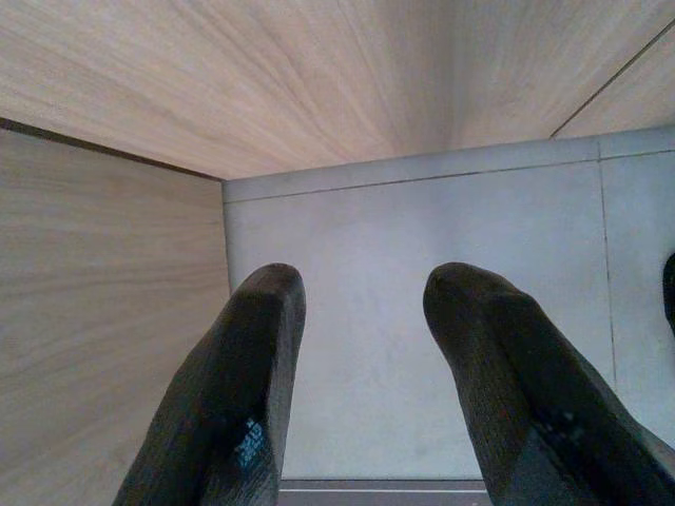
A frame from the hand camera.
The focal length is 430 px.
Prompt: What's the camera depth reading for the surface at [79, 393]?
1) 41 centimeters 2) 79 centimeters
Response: 1) 41 centimeters

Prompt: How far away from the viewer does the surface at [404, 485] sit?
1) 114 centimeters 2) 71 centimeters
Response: 2) 71 centimeters

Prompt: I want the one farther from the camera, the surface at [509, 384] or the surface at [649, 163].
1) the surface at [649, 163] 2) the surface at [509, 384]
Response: 1) the surface at [649, 163]

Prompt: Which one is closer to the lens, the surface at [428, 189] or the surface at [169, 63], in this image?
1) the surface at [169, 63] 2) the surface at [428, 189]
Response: 1) the surface at [169, 63]

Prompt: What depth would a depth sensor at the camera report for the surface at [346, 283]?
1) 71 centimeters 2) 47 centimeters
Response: 1) 71 centimeters

